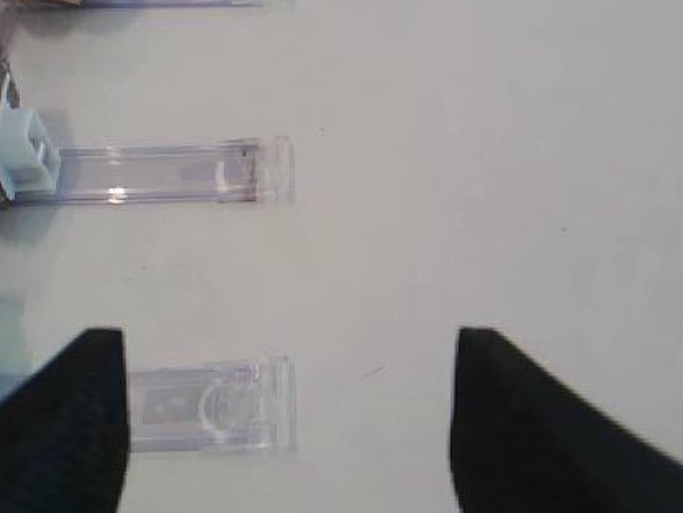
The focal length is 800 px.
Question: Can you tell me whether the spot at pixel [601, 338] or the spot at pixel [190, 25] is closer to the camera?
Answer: spot at pixel [601, 338]

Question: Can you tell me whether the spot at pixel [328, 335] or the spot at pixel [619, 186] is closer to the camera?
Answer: spot at pixel [328, 335]

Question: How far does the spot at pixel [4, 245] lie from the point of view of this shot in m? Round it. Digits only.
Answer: 0.34

